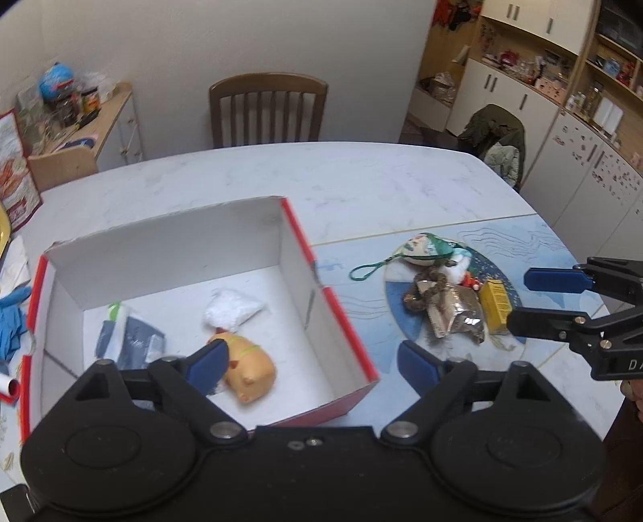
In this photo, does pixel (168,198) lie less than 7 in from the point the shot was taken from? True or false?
False.
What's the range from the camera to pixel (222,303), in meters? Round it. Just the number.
0.30
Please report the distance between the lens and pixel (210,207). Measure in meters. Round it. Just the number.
0.27
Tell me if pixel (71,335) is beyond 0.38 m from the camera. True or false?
False.
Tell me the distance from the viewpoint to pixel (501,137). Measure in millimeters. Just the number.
1269
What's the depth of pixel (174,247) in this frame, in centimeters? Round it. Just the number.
29
